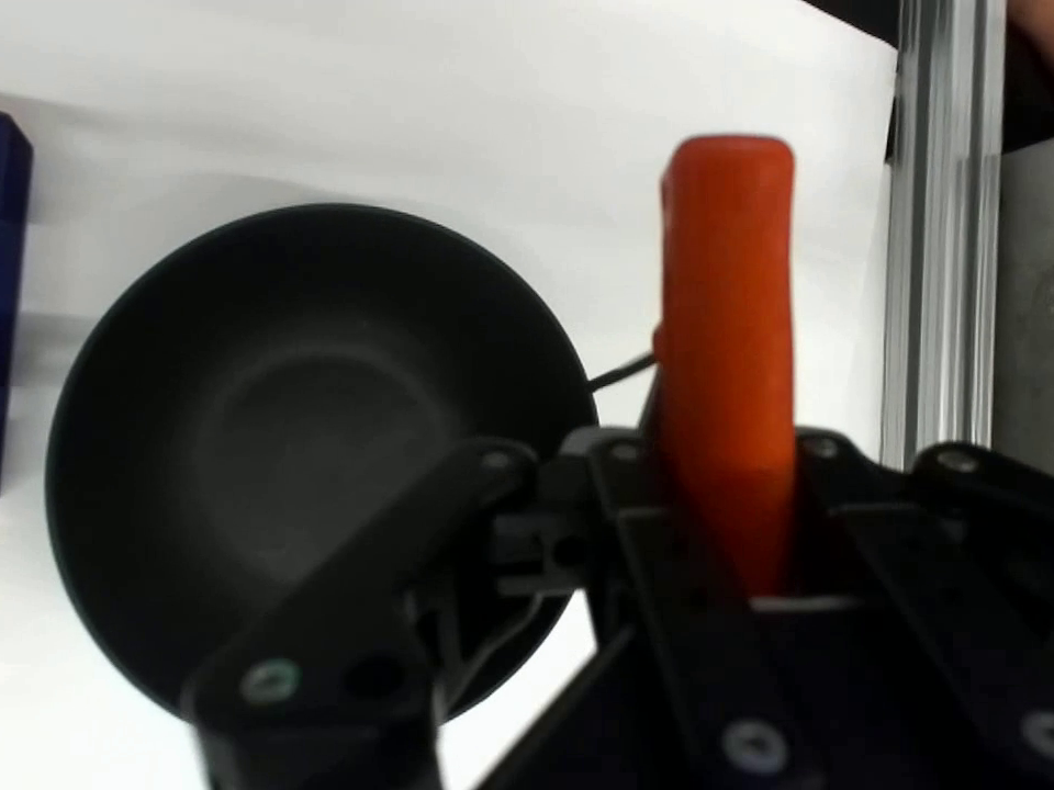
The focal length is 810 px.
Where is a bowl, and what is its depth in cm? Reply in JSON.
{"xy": [139, 330], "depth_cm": 25.5}
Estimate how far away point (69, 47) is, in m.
0.287
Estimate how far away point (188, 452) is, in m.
0.282
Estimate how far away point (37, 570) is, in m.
0.273
